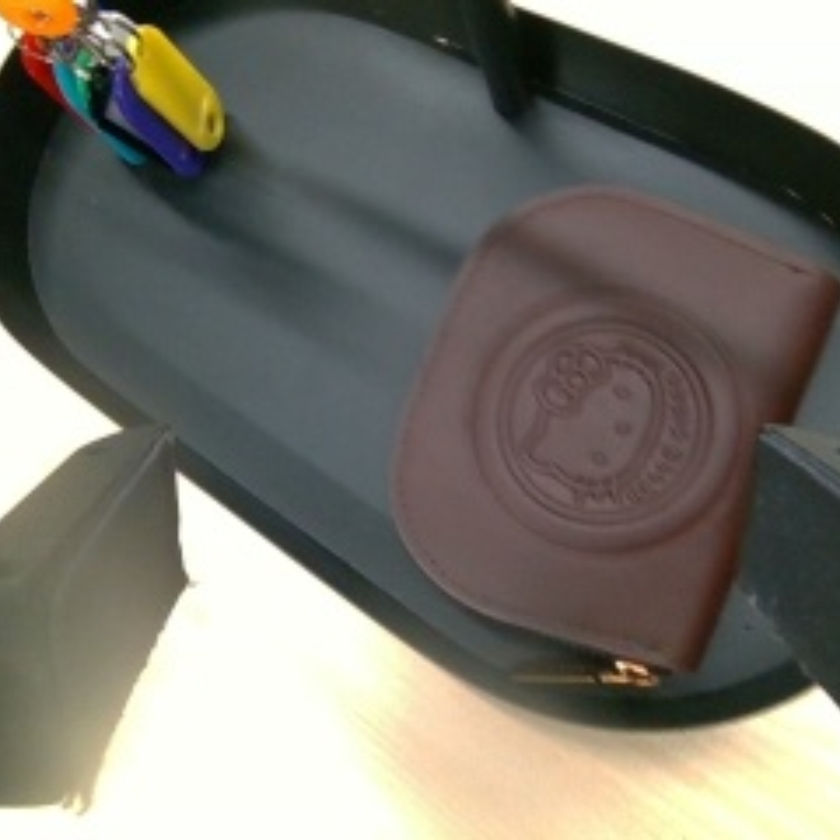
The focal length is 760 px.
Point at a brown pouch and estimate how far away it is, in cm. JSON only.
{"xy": [635, 327], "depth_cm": 17.9}
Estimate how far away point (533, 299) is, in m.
0.187
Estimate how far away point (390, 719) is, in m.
0.202
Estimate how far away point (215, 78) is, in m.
0.256
